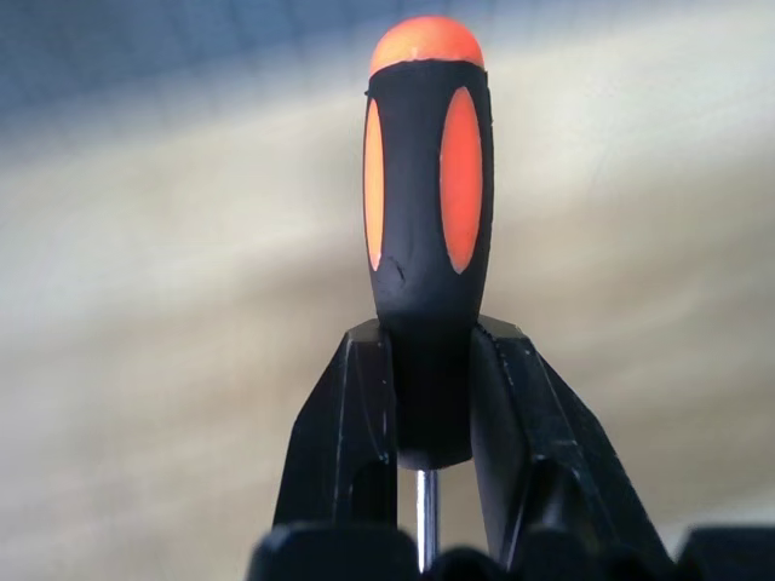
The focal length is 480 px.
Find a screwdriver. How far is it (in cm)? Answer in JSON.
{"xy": [429, 118], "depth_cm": 8.3}
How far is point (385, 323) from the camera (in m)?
0.091
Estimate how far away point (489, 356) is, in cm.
8.0
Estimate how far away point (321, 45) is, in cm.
22.7
